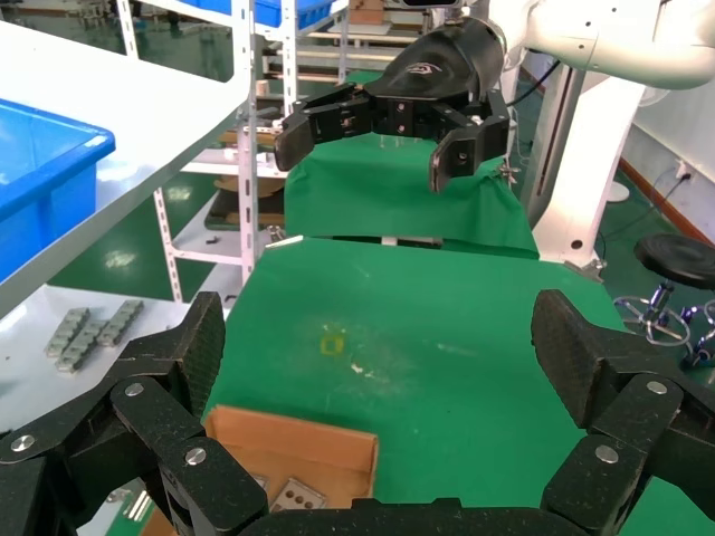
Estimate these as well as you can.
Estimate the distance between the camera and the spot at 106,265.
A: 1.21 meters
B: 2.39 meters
B

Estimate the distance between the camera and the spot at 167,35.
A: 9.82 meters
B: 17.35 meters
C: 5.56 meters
C

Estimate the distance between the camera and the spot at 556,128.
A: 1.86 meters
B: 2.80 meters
A

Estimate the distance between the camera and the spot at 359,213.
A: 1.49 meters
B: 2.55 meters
A

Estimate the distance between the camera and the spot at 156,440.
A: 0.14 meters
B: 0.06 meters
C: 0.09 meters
C

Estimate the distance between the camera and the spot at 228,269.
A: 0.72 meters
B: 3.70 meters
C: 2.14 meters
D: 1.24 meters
C

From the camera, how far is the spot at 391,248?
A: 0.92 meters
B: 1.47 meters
A

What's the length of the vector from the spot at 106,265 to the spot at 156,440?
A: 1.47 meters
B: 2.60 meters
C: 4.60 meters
B

